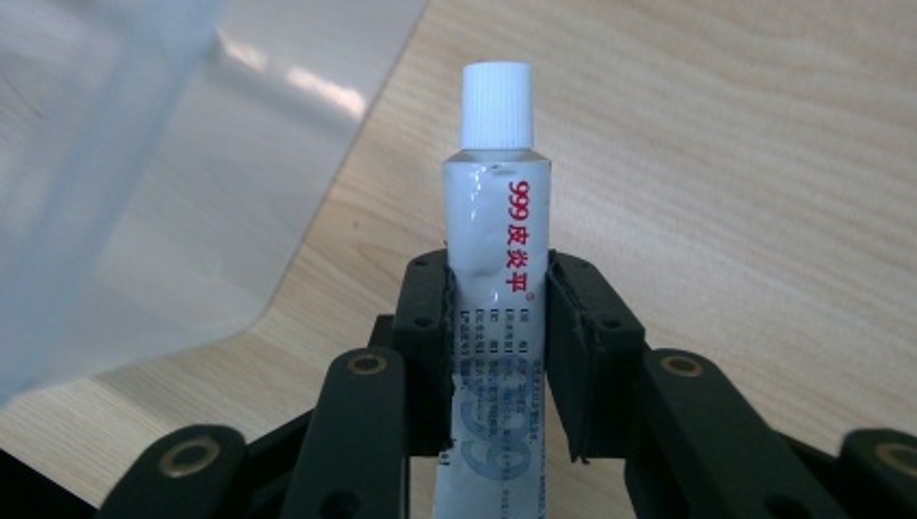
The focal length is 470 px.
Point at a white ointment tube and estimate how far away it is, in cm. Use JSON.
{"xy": [496, 282], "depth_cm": 9.2}
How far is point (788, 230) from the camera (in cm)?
15.7
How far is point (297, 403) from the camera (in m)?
0.174
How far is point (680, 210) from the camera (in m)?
0.161
